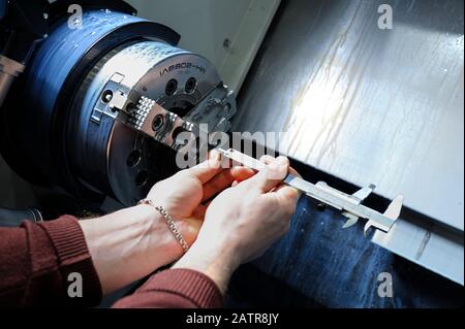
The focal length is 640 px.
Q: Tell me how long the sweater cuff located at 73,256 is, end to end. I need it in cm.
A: 9.2 centimetres
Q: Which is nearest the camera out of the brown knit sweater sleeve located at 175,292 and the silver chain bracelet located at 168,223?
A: The brown knit sweater sleeve
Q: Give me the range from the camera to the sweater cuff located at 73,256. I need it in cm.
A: 62.9 centimetres
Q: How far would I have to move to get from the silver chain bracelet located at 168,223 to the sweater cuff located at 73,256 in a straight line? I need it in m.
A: 0.139 metres
